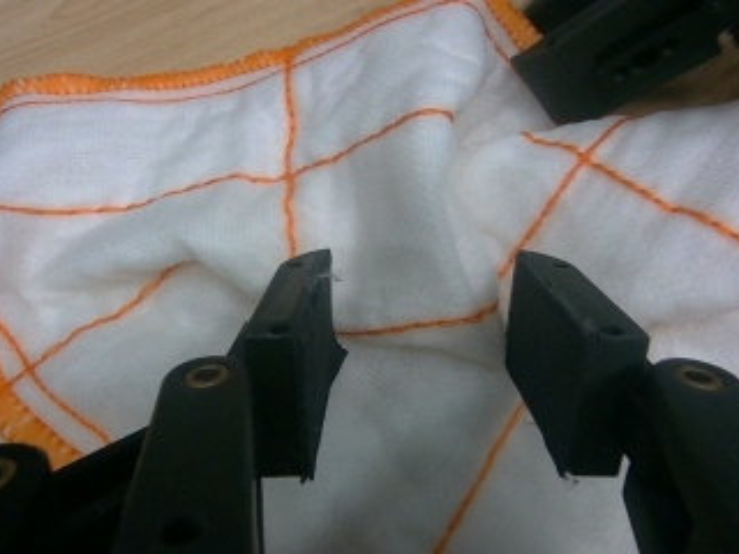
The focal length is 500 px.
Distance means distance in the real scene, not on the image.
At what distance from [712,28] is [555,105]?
0.112 ft

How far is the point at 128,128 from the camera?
134mm

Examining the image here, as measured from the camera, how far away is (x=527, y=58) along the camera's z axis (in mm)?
122

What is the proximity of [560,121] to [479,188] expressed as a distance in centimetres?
3.2

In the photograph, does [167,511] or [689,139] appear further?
[689,139]

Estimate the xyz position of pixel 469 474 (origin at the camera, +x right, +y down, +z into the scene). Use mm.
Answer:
(17, 34, 85)

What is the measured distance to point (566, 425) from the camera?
7.3cm

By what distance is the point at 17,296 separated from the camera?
101 millimetres

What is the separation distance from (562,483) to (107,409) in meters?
0.081

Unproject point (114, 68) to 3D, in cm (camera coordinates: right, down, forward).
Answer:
(-8.1, -6.6, 15.8)

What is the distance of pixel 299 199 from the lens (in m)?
0.108

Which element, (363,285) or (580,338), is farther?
(363,285)

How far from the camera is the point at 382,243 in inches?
3.96

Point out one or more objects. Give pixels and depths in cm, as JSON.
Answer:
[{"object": "soft white woven cloth", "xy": [176, 231], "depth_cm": 10.4}]

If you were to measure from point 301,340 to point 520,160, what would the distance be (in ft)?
0.223

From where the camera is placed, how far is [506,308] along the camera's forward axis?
0.313ft

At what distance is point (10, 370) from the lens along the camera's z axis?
99 mm

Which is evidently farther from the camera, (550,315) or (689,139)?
(689,139)
